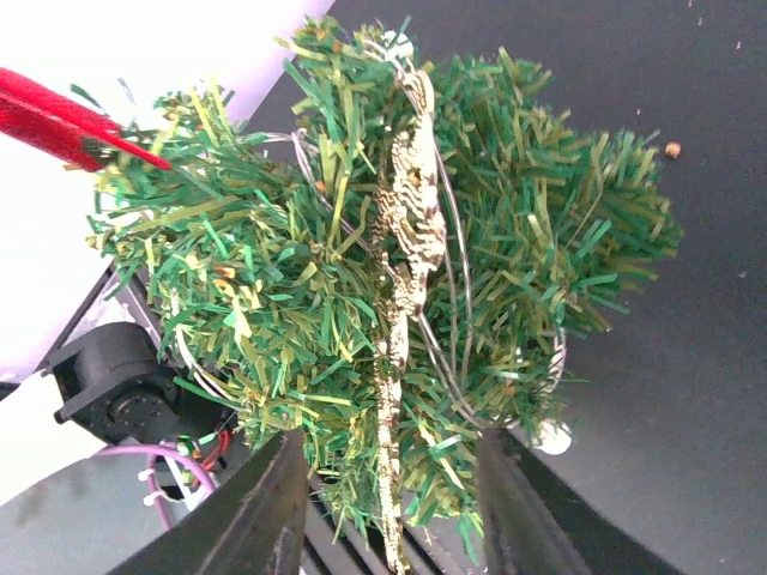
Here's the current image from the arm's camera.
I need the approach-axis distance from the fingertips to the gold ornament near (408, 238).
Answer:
approximately 3.8 cm
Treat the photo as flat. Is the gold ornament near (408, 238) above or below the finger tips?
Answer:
above
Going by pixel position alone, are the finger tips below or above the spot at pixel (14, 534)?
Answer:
above
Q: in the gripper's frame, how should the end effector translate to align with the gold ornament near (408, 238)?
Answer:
0.4 cm to the right, 3.2 cm up
